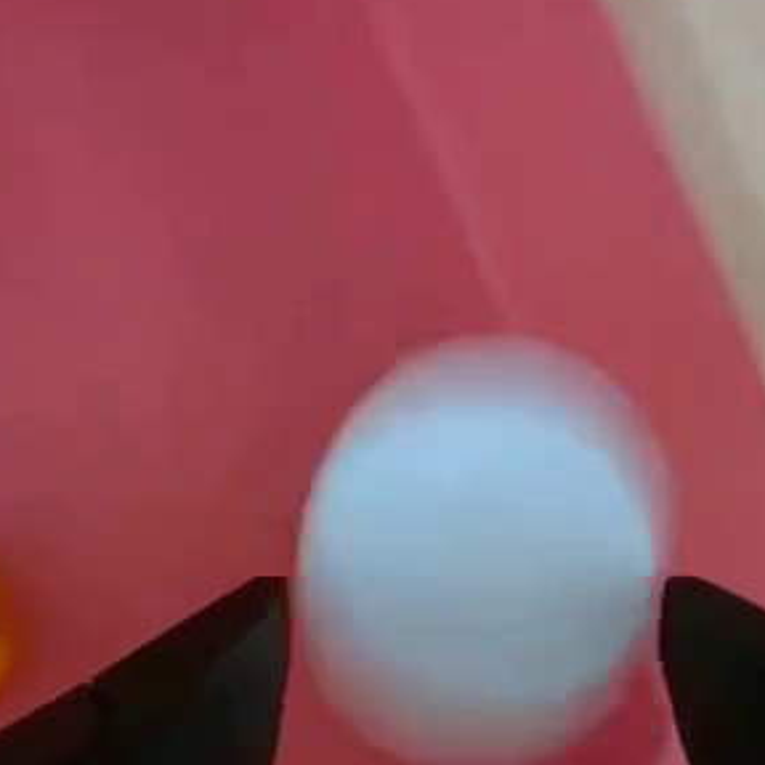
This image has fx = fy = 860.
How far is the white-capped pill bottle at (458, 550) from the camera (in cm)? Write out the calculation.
Real size ≈ 4.4 cm
Opposite edges: (301, 521), (656, 588)
Apparent size = √((656 − 301)² + (588 − 521)²) = 361 px
Depth = focal length × real size ÷ apparent size = 860 × 4.4 ÷ 361 = 10.5 cm
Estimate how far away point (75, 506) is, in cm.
16.8
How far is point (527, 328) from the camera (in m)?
0.178
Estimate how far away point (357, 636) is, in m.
0.103
